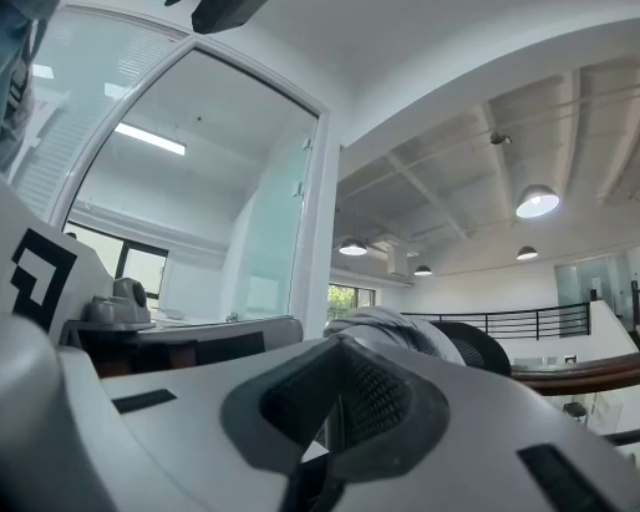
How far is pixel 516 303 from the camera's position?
3170mm

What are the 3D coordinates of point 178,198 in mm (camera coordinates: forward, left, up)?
(2816, 2439, 933)

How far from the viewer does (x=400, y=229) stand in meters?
4.66

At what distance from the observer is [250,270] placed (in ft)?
4.16

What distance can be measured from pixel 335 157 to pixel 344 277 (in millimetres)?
3961

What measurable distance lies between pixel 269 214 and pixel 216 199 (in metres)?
2.61

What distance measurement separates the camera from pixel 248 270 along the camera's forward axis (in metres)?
1.32

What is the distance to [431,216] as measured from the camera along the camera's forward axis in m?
3.94

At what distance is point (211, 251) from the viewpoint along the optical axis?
10.706ft

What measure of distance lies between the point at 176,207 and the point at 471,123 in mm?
4721

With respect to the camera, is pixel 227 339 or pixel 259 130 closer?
pixel 227 339

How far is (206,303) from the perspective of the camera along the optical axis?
121.76 inches

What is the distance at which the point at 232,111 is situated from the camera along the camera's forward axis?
205.0 centimetres

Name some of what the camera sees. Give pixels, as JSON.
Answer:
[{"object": "pale grey clothing", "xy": [384, 320]}, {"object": "black mesh office chair", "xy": [481, 348]}]

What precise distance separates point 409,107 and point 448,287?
546.0cm

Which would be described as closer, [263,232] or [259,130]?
[263,232]

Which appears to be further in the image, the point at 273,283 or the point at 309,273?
the point at 273,283

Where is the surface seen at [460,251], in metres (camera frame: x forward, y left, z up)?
(4.430, -3.928, 0.104)
